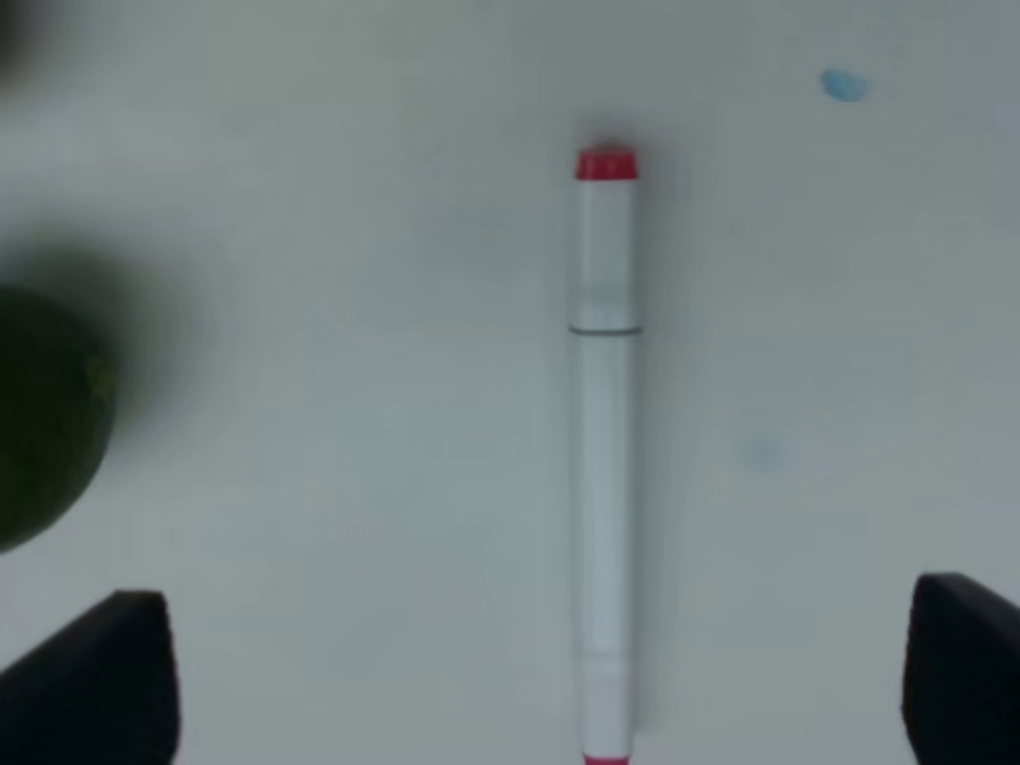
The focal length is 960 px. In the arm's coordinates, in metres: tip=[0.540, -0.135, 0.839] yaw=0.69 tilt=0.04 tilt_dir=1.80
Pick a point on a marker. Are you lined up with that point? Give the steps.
Marker: at (606, 447)
Spot straight below the gripper: (519, 359)
Gap right in the picture: about 0.020 m
Gap up in the picture: about -0.017 m
Picture right, in the arm's axes = (cos(yaw), sin(yaw)) = (cos(0.69), sin(0.69)) = (0.771, 0.637)
Picture up, in the arm's axes = (-sin(yaw), cos(yaw)) = (-0.637, 0.771)
Move = gap right * picture right + gap up * picture up = 0.020 * (0.771, 0.637) + (-0.017) * (-0.637, 0.771) = (0.026, 0.000) m
Target = tip + move = (0.540, -0.135) + (0.026, 0.000) = (0.566, -0.135) m
Distance to move = sqrt(0.026^2 + 0.000^2) = 0.026 m
Lined up (within 0.02 m)? 0.026 >= 0.02, so no
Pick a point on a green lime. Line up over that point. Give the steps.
Green lime: at (40, 415)
Spot straight below the gripper: (519, 359)
Gap right in the picture: about -0.093 m
Gap up in the picture: about 0.002 m
Picture right, in the arm's axes = (cos(yaw), sin(yaw)) = (cos(0.69), sin(0.69)) = (0.771, 0.637)
Picture up, in the arm's axes = (-sin(yaw), cos(yaw)) = (-0.637, 0.771)
Move = gap right * picture right + gap up * picture up = -0.093 * (0.771, 0.637) + 0.002 * (-0.637, 0.771) = (-0.073, -0.058) m
Target = tip + move = (0.540, -0.135) + (-0.073, -0.058) = (0.467, -0.193) m
Distance to move = sqrt((-0.073)^2 + (-0.058)^2) = 0.093 m
Lined up before the move (within 0.02 m)? 0.093 >= 0.02, so no
